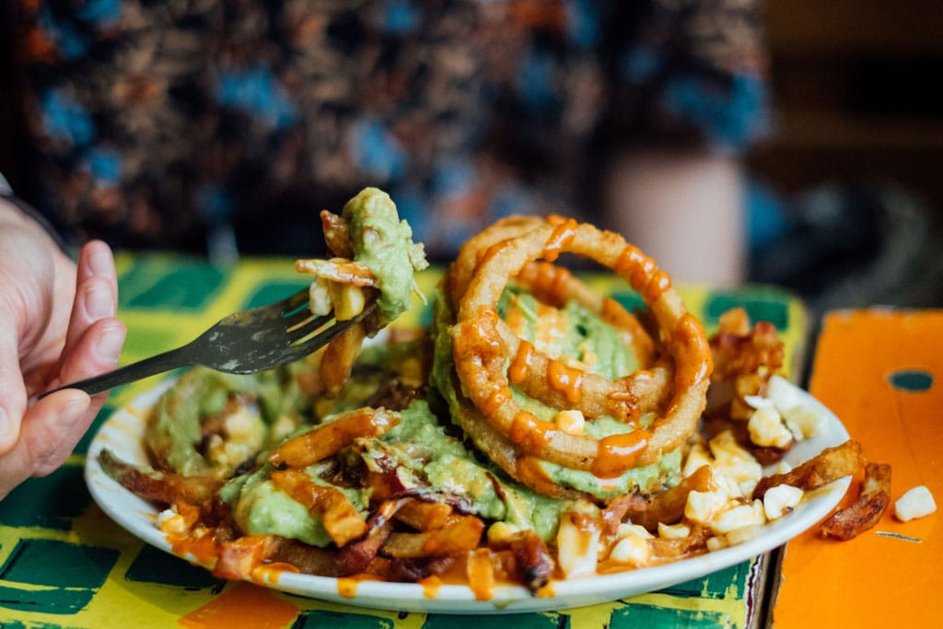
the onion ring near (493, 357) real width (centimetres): 9.3
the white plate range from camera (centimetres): 45.6
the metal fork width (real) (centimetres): 2.2
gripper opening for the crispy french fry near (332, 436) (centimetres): 1.1
